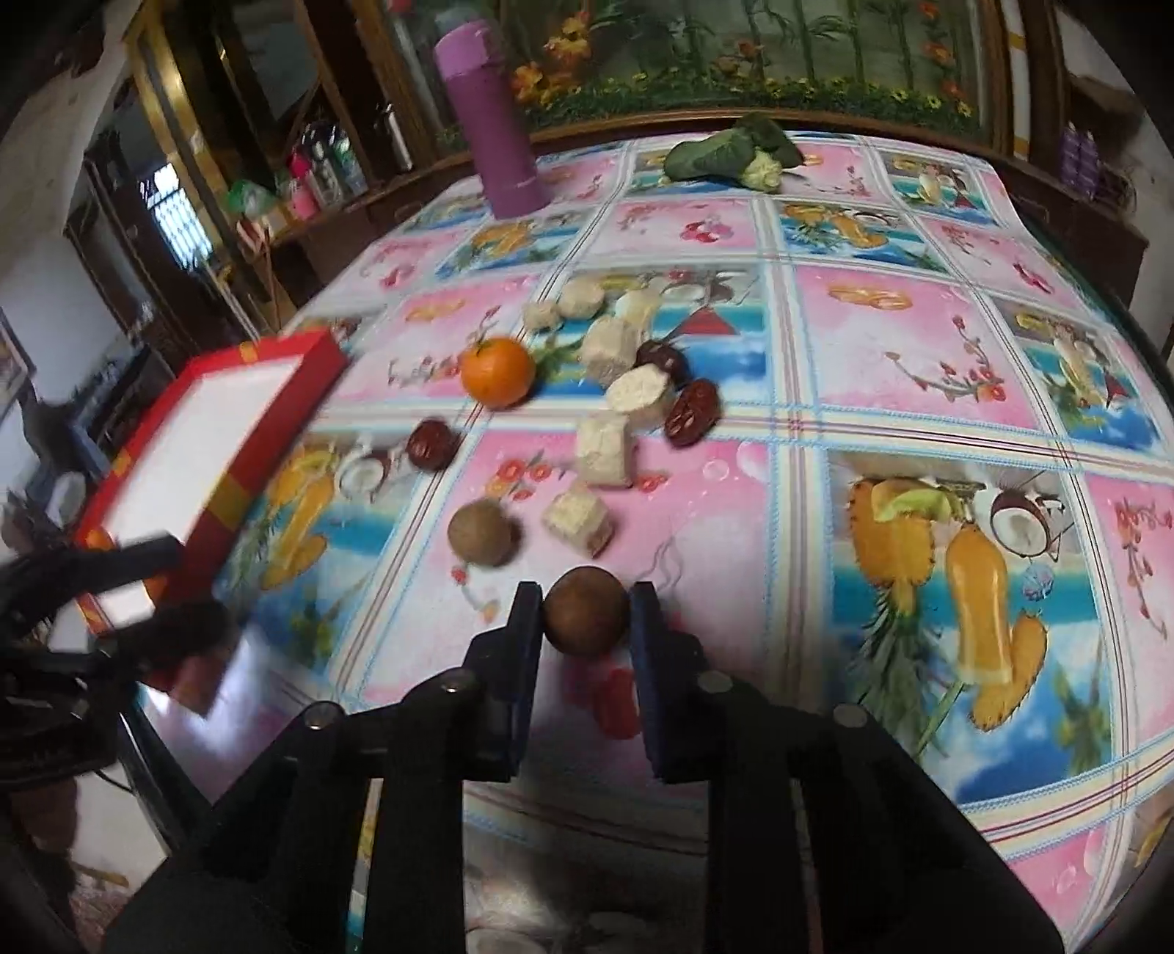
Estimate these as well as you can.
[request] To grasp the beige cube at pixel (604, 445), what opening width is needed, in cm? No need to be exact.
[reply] approximately 2 cm
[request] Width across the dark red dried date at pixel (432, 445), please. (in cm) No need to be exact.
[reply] approximately 2 cm
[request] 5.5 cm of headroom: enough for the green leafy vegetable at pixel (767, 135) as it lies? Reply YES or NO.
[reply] NO
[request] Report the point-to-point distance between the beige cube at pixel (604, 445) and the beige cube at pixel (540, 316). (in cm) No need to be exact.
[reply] approximately 12 cm
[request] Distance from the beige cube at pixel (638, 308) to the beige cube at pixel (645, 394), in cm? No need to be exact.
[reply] approximately 9 cm
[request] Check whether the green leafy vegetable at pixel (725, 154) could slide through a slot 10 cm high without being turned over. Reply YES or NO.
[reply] YES
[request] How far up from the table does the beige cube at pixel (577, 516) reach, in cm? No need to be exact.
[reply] approximately 2 cm
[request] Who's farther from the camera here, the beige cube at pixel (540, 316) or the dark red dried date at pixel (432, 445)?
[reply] the beige cube
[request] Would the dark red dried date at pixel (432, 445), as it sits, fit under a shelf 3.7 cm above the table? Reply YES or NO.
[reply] YES
